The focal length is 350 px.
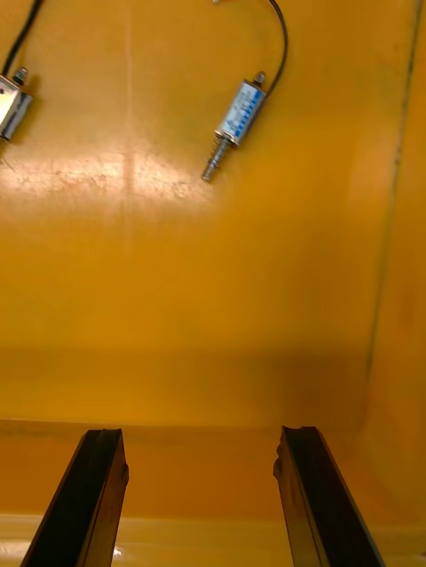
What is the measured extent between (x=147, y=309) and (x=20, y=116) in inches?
5.09

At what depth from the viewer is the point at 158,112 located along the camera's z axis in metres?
0.192

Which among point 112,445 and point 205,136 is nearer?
point 112,445

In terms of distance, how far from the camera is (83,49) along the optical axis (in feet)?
0.609

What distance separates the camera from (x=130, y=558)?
17.2 cm

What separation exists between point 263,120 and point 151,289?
0.116m

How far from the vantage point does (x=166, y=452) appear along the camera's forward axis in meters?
0.211

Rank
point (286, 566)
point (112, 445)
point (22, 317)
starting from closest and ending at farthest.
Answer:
point (112, 445) → point (286, 566) → point (22, 317)

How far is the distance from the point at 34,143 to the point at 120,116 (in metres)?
0.051

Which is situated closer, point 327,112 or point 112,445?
point 112,445

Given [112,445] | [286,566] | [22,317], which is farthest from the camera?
[22,317]

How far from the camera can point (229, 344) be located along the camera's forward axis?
0.217m

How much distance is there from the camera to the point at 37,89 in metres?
0.190

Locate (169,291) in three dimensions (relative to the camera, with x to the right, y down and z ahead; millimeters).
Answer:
(-21, 10, 211)

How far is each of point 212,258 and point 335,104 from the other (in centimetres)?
10.9

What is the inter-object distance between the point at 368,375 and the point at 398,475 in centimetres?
5.6

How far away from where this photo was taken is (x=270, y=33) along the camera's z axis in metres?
0.184

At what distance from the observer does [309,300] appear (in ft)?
0.695

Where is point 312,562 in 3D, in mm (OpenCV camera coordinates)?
(22, 59, 71)

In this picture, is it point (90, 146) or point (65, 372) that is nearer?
point (90, 146)

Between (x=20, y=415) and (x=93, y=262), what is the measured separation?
0.116 meters

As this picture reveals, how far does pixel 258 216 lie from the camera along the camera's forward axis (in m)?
0.202

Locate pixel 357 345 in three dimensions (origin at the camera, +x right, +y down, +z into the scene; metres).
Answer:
(0.095, 0.044, 0.217)
